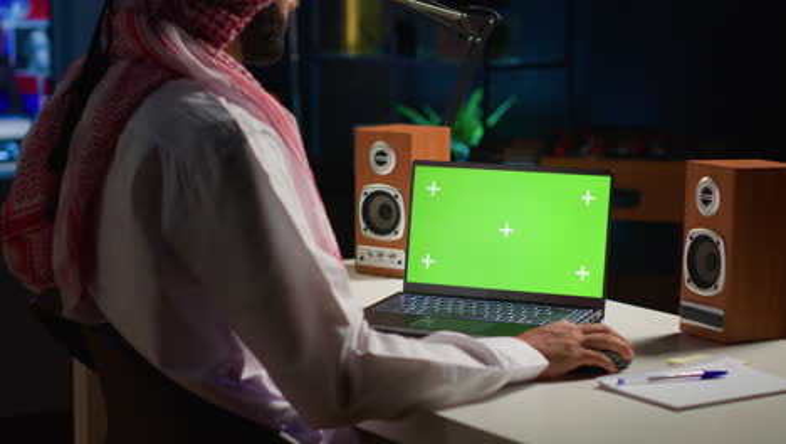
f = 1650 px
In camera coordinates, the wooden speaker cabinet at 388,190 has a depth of 287 centimetres.
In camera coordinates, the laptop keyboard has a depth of 250 centimetres.
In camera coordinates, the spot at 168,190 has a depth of 191 centimetres.
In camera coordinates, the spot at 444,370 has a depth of 202 centimetres.
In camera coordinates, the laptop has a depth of 257 centimetres.
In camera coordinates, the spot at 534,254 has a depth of 255 centimetres.
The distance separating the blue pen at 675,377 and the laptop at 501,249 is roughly 47 centimetres.
